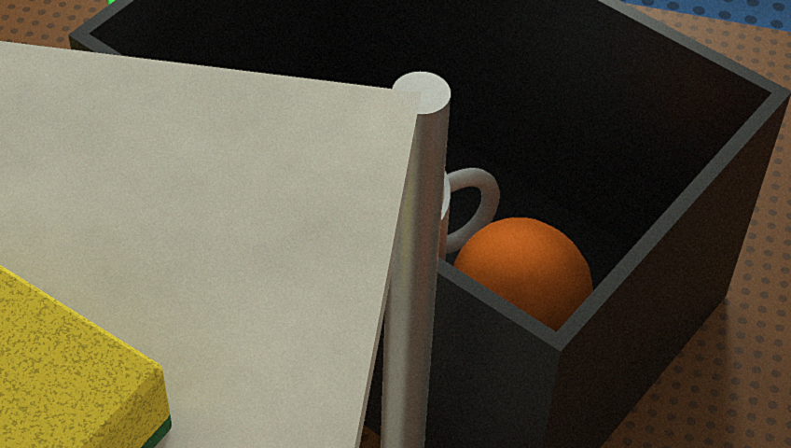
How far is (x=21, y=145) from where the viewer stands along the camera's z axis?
0.53 metres

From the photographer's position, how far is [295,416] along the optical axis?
18.29 inches

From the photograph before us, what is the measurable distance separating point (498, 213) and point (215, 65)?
0.621 feet

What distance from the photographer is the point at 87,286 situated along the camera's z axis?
0.49 meters

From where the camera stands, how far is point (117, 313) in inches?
19.18

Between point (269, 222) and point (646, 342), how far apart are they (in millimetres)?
325

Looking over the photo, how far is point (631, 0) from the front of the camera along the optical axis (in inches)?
83.21

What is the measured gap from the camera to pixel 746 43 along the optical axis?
1.02m

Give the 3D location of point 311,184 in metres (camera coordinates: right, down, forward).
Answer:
(-0.029, -0.013, 0.523)

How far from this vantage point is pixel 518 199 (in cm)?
92.7

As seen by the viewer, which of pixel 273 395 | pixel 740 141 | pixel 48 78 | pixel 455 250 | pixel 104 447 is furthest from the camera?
pixel 455 250

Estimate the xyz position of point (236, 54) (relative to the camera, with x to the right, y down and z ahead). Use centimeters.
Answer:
(-9.2, -9.8, 89.4)

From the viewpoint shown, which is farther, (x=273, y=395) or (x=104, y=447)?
(x=273, y=395)

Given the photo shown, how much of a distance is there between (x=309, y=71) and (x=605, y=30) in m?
0.24

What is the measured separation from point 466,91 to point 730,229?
19.1 centimetres

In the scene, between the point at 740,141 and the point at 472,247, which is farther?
the point at 472,247

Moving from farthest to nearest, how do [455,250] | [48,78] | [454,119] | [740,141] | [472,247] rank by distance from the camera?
[454,119], [455,250], [472,247], [740,141], [48,78]

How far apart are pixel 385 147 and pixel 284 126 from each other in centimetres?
3.6

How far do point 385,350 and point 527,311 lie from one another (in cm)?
13.0

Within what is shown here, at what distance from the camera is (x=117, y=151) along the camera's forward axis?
53.0 cm

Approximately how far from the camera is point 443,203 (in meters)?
0.80

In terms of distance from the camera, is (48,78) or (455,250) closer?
(48,78)

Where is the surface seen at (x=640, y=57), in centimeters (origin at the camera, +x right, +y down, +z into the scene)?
(12.8, -8.7, 80.1)
